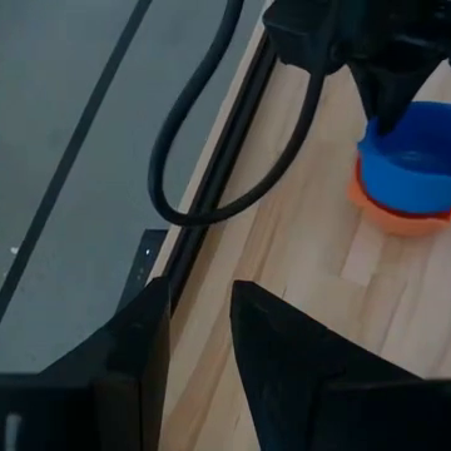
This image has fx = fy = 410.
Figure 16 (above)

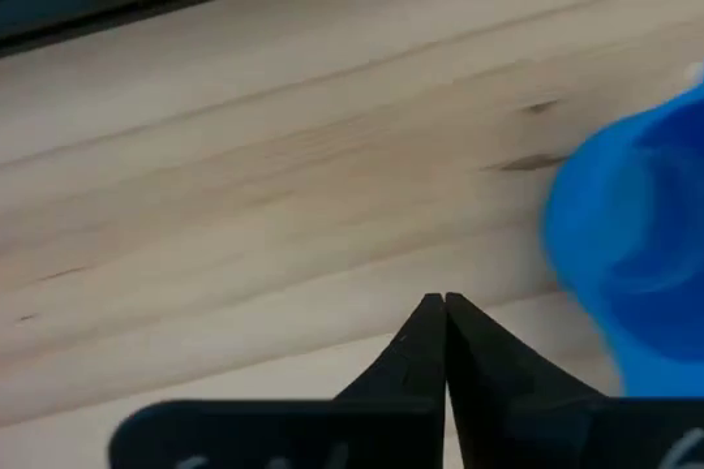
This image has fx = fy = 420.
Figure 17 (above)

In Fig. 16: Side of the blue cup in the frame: right.
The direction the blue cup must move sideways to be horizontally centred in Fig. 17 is left.
